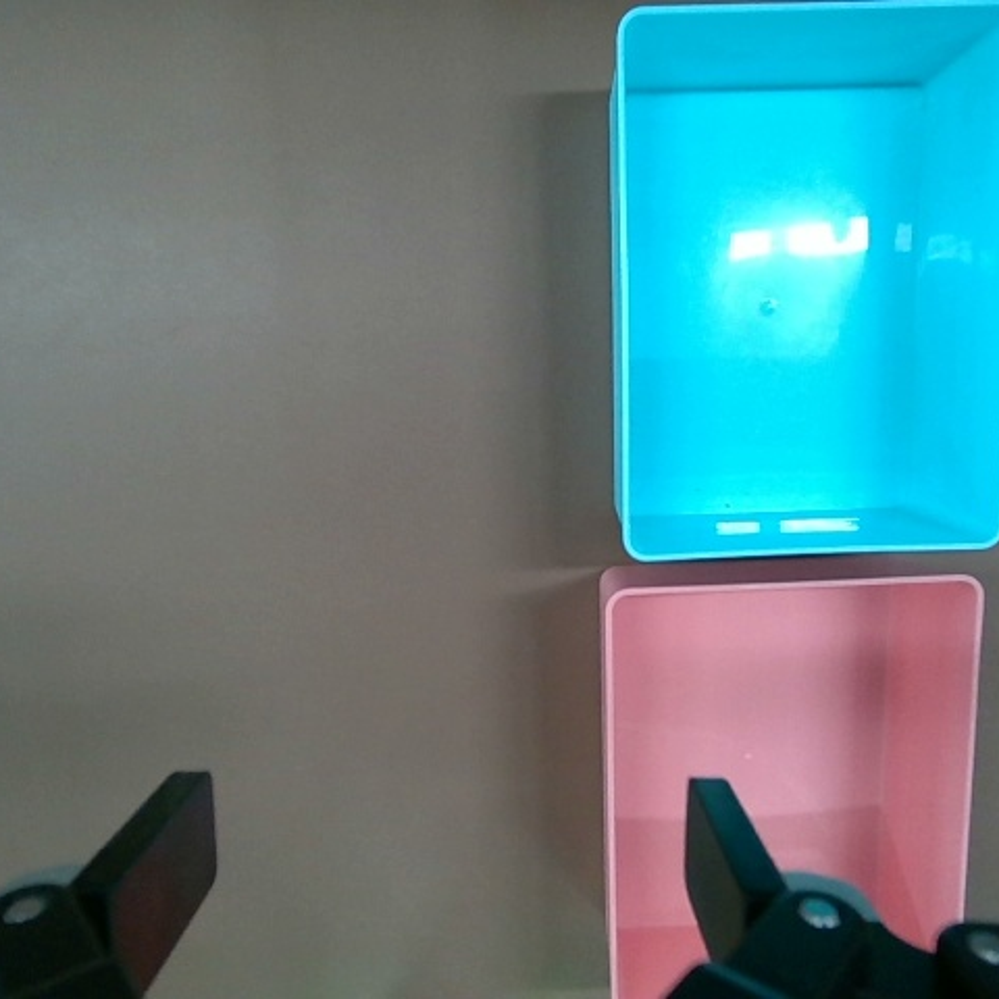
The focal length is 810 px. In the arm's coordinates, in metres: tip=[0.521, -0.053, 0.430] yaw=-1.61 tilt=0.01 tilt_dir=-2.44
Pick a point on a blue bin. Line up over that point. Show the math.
Blue bin: pixel (818, 538)
Spot straight below the gripper: (487, 513)
Offset right in the picture ~ 0.218 m
Offset up in the picture ~ -0.010 m
Picture right, in the arm's axes = (cos(yaw), sin(yaw)) = (cos(-1.61), sin(-1.61)) = (-0.039, -0.999)
Picture up, in the arm's axes = (-sin(yaw), cos(yaw)) = (0.999, -0.039)
Move = offset right * picture right + offset up * picture up = 0.218 * (-0.039, -0.999) + (-0.010) * (0.999, -0.039) = (-0.018, -0.217) m
Target = tip + move = (0.521, -0.053) + (-0.018, -0.217) = (0.503, -0.270) m
Length of the move = sqrt((-0.018)**2 + (-0.217)**2) = 0.218 m
Lined up before moving (within 0.02 m)? 0.218 >= 0.02, so no
